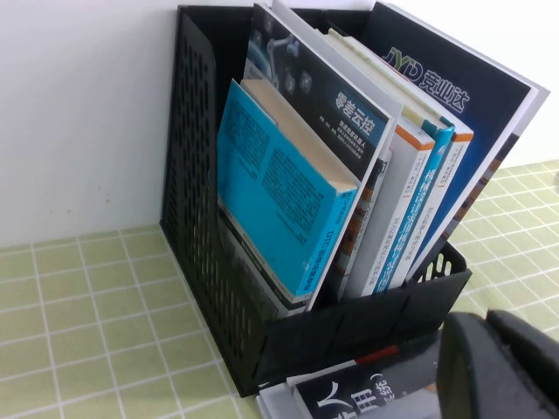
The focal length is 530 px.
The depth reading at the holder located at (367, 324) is 52cm.
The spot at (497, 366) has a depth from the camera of 9cm.
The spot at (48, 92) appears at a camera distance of 51cm.
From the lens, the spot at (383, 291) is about 51cm away.
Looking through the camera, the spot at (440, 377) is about 12cm away.
